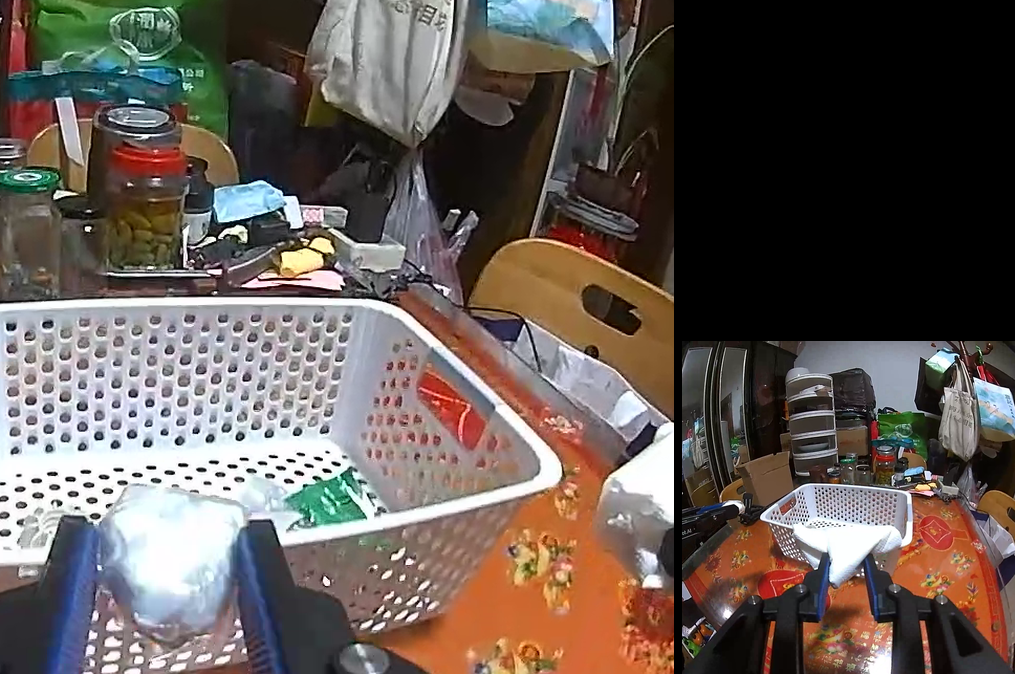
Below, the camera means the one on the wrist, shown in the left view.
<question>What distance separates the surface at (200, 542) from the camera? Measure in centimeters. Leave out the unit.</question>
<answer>11.0</answer>
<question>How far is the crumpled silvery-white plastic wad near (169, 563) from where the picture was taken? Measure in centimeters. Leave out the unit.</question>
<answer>10.3</answer>
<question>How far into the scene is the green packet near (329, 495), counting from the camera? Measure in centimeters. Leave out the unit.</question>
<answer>41.4</answer>
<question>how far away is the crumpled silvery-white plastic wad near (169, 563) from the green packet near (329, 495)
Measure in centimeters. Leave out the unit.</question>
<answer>31.8</answer>
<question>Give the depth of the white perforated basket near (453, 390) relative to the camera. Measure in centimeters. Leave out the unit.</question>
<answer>40.8</answer>
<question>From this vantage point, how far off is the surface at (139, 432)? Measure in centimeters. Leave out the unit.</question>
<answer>42.5</answer>
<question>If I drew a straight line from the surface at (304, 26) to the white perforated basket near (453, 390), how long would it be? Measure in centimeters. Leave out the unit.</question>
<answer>129.2</answer>
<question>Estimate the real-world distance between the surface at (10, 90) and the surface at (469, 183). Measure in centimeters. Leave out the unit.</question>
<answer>88.9</answer>
